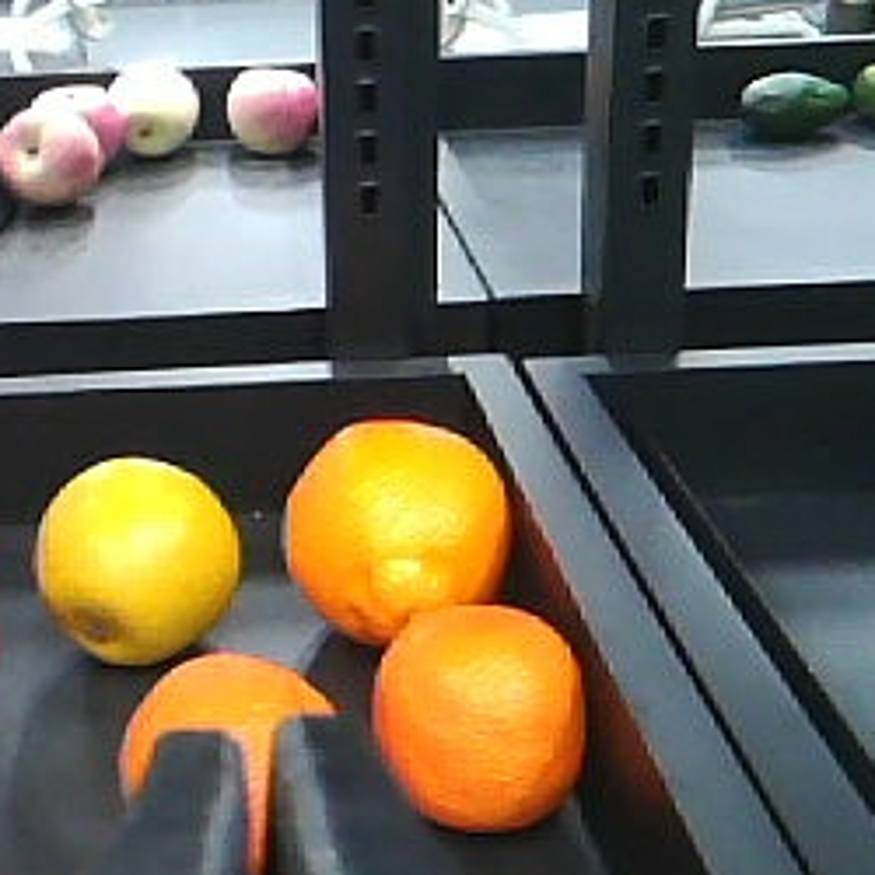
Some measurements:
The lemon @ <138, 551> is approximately 8.1 cm in width.
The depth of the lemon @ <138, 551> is 67.1 cm.
